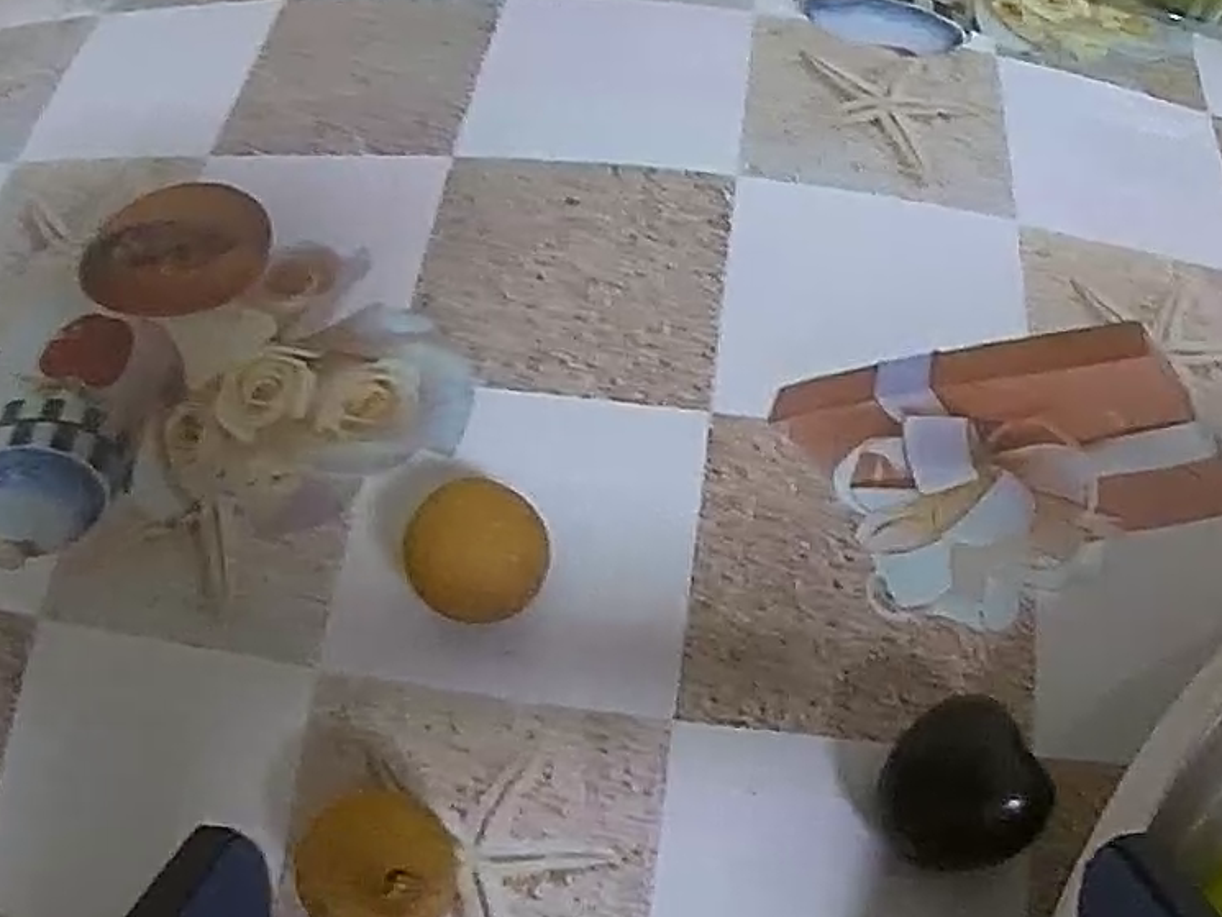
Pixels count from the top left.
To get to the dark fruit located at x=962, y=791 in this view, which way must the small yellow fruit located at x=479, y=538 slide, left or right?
right
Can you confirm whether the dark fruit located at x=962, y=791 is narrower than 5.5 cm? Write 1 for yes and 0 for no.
1
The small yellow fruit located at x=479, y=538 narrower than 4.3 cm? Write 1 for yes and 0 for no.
1
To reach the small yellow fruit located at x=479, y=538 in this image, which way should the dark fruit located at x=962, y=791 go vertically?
up
